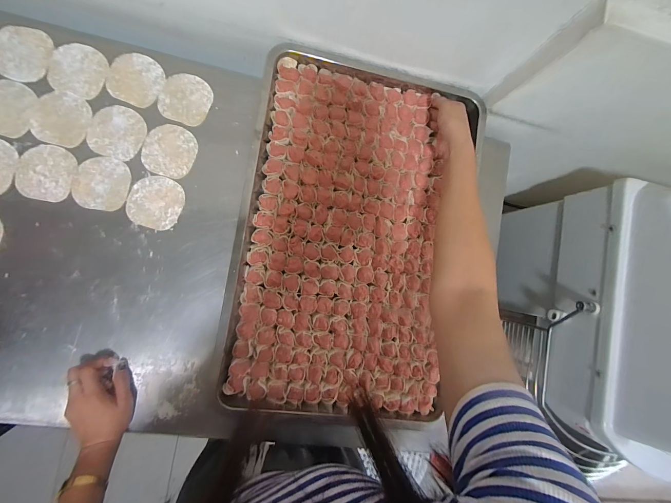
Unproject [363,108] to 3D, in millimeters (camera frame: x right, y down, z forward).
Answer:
(48, -246, 511)

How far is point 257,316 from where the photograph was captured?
468 millimetres

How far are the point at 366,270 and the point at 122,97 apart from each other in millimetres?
486

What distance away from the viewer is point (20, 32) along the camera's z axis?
45.5cm

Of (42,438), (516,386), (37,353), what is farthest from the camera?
(42,438)

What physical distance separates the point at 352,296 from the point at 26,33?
0.652 meters

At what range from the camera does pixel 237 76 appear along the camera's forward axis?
0.496 m

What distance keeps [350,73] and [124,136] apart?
38.8cm

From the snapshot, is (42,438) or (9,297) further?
(42,438)

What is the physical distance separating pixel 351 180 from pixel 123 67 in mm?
413

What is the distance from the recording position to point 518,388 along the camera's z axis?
24.1 centimetres

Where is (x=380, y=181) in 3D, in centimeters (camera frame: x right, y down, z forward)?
(7.8, -12.2, 51.7)

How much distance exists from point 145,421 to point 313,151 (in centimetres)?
50.5

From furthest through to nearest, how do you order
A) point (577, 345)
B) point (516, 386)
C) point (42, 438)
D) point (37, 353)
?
1. point (42, 438)
2. point (577, 345)
3. point (37, 353)
4. point (516, 386)

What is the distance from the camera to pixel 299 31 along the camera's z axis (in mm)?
462

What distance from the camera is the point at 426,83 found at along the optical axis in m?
0.526

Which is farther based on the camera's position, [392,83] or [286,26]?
[392,83]

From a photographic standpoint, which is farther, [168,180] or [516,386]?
[168,180]

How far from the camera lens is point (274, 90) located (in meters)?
0.489

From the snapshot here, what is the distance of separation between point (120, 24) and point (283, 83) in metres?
0.254

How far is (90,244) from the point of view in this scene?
18.26 inches

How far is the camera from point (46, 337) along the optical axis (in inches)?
17.73

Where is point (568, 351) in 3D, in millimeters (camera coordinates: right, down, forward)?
(472, 204, 602)
